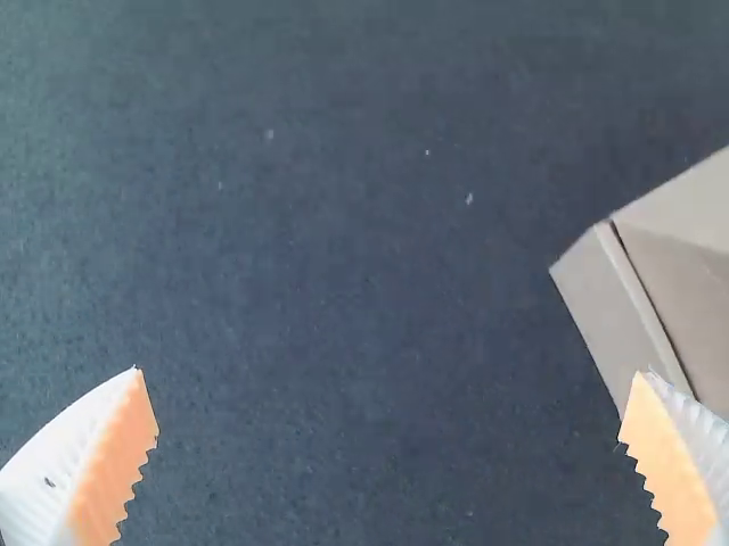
What distance is the spot at [335, 234] from the camera at?
Answer: 301mm.
Quick sanity check: the spot at [122, 271] more than 500mm out from the camera?
Answer: No.
Please report the distance between the lens and the spot at [460, 387].
Answer: 288mm.
From where this photo was taken, how far away is the spot at [89, 24]?
Answer: 328mm.
What is the depth value of the spot at [314, 75]?
Answer: 313mm.
Quick one: depth of the spot at [305, 191]?
Answer: 304mm.
Distance of the spot at [460, 387] relative to the spot at [335, 234]?
Answer: 93mm.
From this vantage point, how far off is the spot at [531, 478]?
Answer: 279mm.
